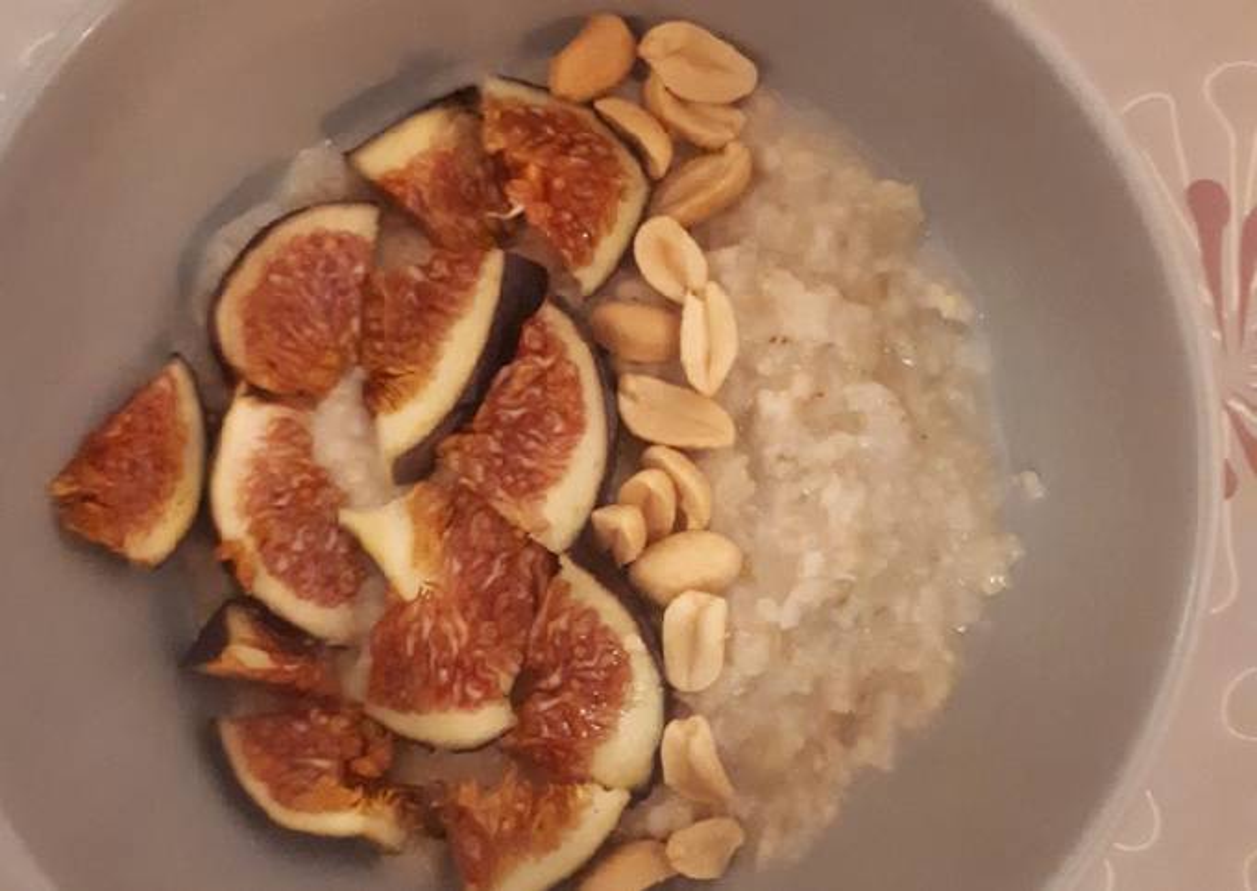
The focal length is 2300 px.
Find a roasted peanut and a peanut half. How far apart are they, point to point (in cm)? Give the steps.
Roasted peanut: pixel (673, 414), depth ≈ 31.3 cm
Peanut half: pixel (697, 63), depth ≈ 32.0 cm
Difference across the image ≈ 4.9 cm
Depth difference = 32.0 − 31.3 = 0.7 cm
Distance = √(difference across the image² + depth difference²) = √(4.9² + 0.7²) = 4.9 cm
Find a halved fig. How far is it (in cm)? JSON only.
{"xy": [448, 614], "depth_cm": 30.8}
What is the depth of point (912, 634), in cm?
31.8
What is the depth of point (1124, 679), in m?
0.298
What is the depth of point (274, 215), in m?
0.319
